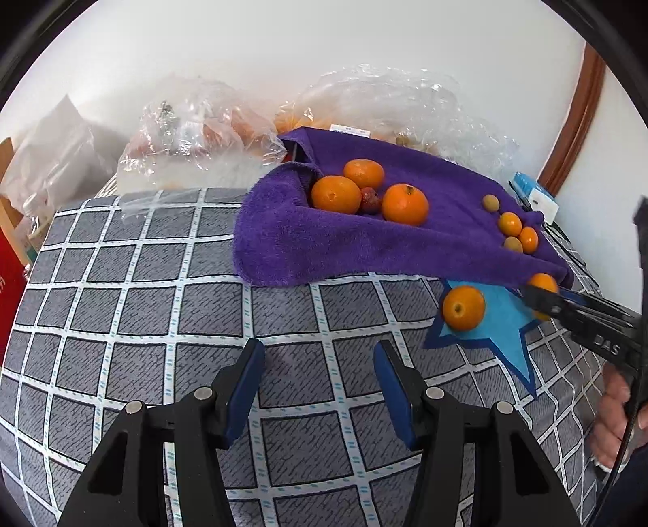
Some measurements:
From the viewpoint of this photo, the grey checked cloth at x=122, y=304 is 0.12 m away.
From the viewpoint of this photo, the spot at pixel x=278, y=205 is 0.14 m away.
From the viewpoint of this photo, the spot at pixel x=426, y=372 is 0.13 m away.
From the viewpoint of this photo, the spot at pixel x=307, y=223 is 0.14 m away.
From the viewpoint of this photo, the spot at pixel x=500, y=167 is 0.38 m away.
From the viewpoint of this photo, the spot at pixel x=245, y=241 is 0.14 m away.
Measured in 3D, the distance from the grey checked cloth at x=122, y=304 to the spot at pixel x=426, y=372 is 0.19 m.
